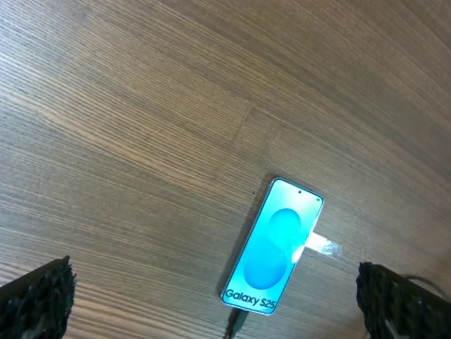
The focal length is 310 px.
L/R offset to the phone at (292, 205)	77 mm right
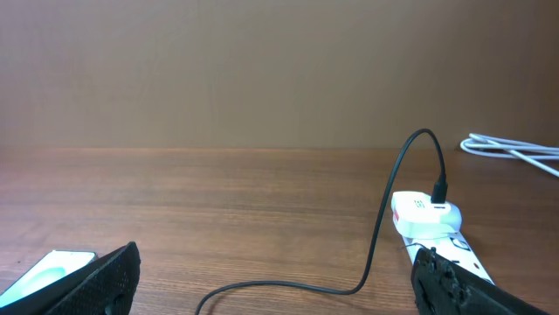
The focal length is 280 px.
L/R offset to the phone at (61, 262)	271 mm left
